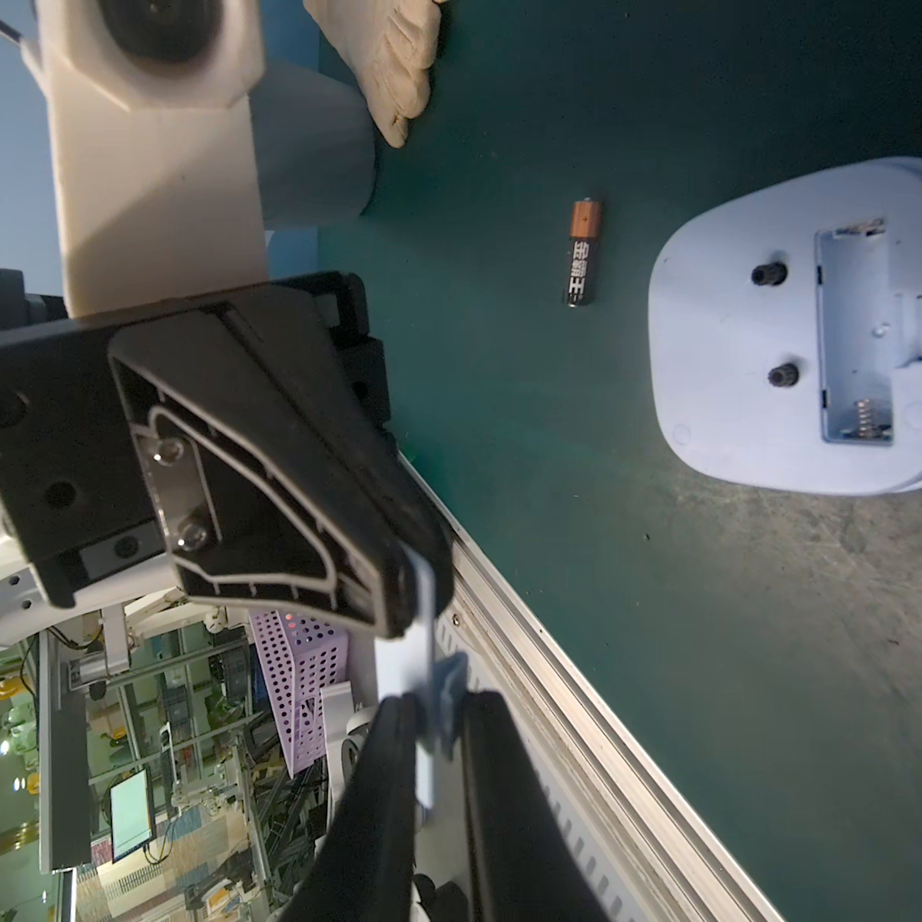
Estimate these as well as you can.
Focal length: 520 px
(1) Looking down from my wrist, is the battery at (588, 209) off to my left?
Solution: No.
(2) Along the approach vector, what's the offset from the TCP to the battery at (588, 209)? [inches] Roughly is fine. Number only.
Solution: 8
